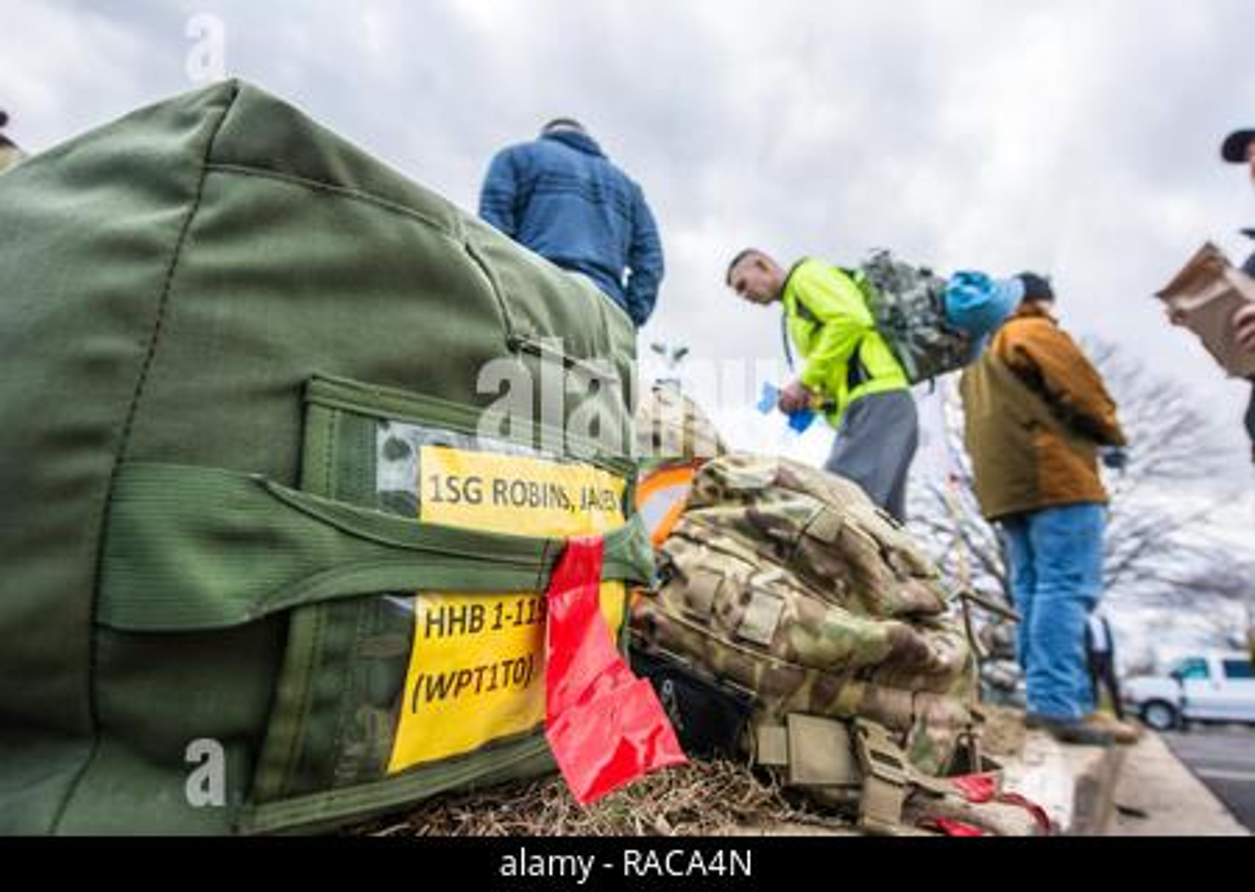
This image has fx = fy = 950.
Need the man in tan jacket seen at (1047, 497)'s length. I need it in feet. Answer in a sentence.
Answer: The overall length of the man in tan jacket seen at (1047, 497) works out to 5.7 ft.
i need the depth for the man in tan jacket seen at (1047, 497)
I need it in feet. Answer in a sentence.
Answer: The depth of the man in tan jacket seen at (1047, 497) is 11.2 ft.
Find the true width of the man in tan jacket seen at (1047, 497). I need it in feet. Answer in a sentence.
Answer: The man in tan jacket seen at (1047, 497) is roughly 1.4 ft across.
